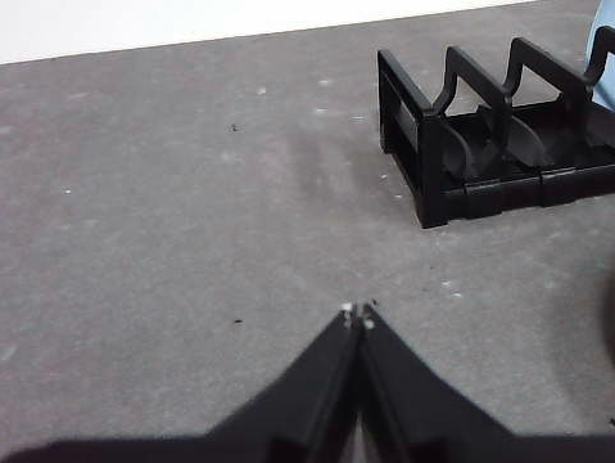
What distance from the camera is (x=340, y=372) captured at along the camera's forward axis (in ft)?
0.325

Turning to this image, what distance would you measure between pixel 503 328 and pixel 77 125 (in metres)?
0.426

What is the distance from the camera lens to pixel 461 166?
1.217ft

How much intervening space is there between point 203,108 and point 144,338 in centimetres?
29.7

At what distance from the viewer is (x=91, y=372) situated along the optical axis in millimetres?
293

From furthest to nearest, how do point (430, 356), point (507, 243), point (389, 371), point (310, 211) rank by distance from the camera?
1. point (310, 211)
2. point (507, 243)
3. point (430, 356)
4. point (389, 371)

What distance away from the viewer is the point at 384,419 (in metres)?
0.090

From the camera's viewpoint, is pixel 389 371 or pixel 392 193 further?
pixel 392 193

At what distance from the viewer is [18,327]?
1.069 feet

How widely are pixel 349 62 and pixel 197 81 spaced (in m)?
0.162

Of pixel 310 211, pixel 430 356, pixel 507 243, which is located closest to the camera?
pixel 430 356

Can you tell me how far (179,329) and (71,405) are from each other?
0.058 meters

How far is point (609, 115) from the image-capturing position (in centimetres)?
40.6

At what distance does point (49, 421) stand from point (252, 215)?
0.558 feet

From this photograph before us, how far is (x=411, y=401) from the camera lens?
8.7 cm

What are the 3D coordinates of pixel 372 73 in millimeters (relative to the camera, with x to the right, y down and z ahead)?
(67, -162, 590)

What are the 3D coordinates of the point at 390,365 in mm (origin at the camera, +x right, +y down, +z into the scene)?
(14, 23, 99)

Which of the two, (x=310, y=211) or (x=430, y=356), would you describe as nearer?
(x=430, y=356)

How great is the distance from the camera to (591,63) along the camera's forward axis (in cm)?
43.0

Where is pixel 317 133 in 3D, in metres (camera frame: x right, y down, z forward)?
(0.009, -0.082, 0.486)

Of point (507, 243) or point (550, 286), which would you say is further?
point (507, 243)

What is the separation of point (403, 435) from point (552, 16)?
2.442 ft

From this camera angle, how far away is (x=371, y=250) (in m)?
0.348
